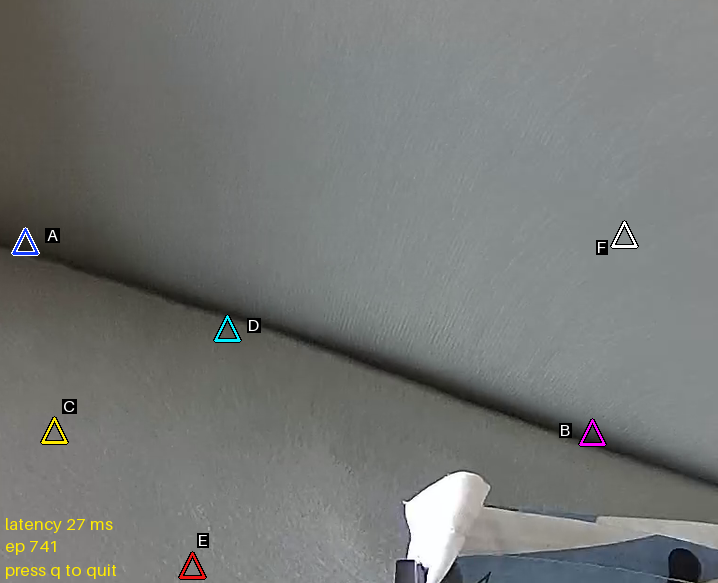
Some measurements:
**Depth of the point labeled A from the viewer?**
23.9 cm.

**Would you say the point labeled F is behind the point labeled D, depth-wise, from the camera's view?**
No.

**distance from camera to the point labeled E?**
16.9 cm.

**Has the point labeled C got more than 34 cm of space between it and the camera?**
No.

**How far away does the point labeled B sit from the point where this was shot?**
22.3 cm.

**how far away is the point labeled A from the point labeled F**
20.6 cm.

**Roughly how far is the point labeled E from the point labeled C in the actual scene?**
5.9 cm.

